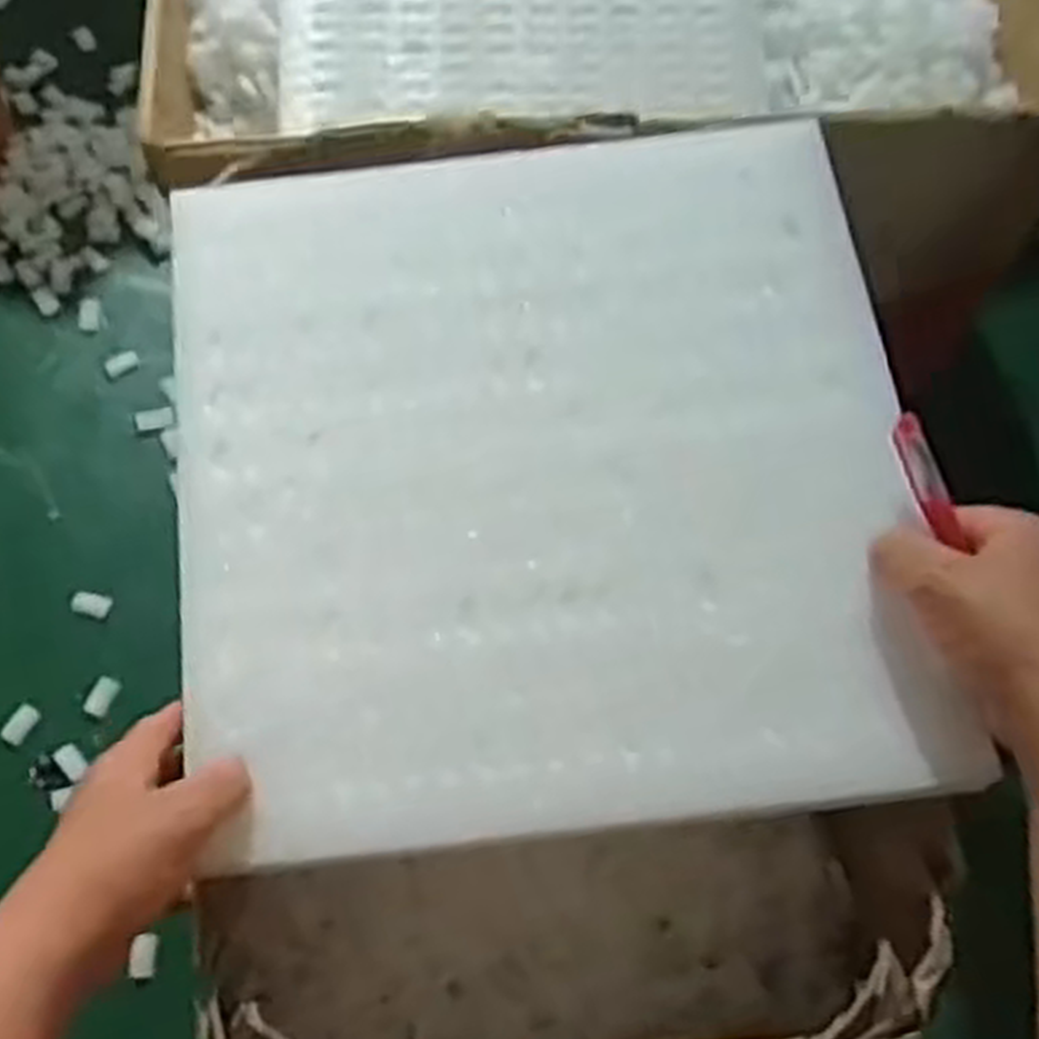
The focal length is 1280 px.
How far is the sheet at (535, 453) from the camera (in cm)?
58.0
